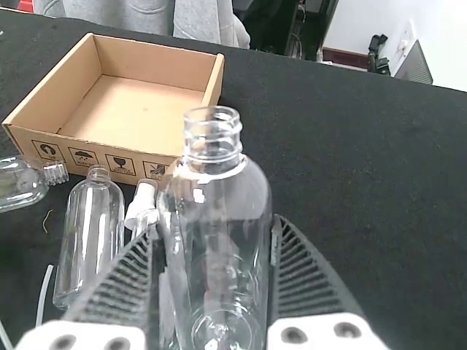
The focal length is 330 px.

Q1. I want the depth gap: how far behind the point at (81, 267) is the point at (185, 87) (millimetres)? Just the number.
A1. 159

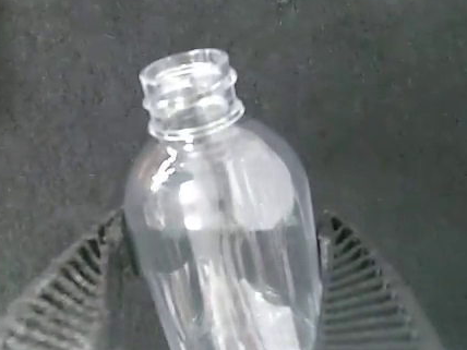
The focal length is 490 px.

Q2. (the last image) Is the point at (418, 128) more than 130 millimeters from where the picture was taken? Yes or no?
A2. yes

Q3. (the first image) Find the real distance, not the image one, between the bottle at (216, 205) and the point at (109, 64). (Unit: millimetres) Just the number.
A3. 330

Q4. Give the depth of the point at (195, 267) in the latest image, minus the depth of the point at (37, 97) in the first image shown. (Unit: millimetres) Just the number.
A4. -172

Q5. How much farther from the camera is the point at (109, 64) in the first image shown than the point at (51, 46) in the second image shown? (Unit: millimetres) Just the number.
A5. 162

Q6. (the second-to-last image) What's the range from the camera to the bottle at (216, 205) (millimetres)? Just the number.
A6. 111

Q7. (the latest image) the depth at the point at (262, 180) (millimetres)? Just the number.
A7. 119

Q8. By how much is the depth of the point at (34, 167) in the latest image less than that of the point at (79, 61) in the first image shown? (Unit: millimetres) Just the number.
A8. 129

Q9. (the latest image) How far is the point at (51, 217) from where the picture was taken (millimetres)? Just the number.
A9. 215

